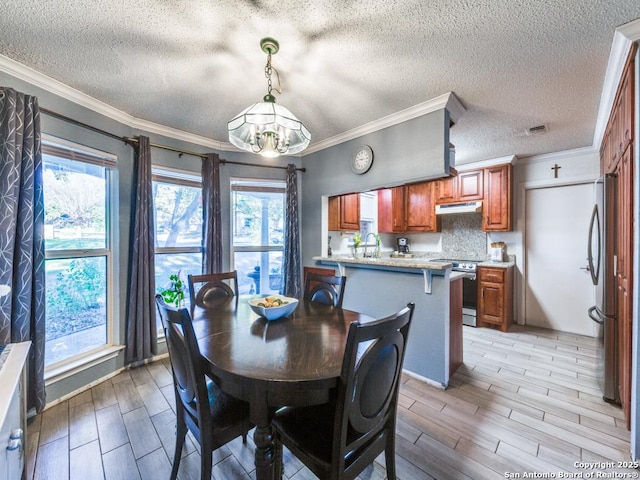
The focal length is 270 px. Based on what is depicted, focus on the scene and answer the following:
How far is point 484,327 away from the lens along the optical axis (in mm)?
3920

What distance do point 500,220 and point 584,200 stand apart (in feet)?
3.25

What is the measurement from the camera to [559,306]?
3770mm

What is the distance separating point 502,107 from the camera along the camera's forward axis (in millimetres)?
2410

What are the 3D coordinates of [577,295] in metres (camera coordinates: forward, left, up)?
(3.66, -3.43, -0.74)

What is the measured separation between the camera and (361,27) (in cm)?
151

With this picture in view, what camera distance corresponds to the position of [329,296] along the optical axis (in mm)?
2328

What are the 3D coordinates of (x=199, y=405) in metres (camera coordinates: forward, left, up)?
(1.19, 0.52, -0.72)

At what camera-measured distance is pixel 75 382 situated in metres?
2.25

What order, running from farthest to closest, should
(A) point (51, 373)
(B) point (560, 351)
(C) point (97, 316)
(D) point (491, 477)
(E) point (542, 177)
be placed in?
(E) point (542, 177)
(B) point (560, 351)
(C) point (97, 316)
(A) point (51, 373)
(D) point (491, 477)

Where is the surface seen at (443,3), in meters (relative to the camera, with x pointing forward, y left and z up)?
(1.36, -0.61, 1.17)

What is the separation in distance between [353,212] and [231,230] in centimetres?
171

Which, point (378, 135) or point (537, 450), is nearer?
point (537, 450)

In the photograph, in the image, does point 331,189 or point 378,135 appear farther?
point 331,189

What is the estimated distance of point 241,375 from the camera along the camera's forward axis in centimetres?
110

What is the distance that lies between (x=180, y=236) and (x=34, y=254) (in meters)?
1.27

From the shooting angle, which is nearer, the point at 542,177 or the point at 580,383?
the point at 580,383

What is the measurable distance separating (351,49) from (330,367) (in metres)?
1.80

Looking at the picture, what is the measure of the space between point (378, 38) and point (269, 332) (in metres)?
1.82

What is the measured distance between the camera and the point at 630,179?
5.47ft

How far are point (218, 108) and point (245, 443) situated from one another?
261cm

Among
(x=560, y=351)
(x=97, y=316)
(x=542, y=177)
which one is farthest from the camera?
(x=542, y=177)

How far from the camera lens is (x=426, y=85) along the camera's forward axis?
2078 millimetres
